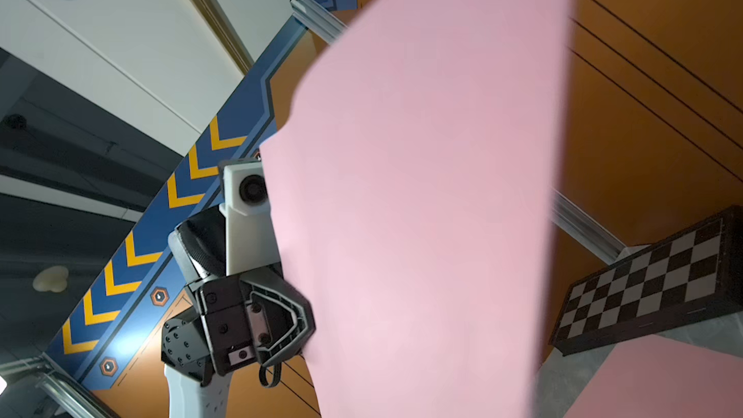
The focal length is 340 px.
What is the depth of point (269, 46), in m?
0.850
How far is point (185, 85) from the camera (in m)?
2.102
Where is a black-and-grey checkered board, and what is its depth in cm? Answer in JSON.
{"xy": [672, 275], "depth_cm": 51.9}
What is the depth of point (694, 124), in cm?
44.2
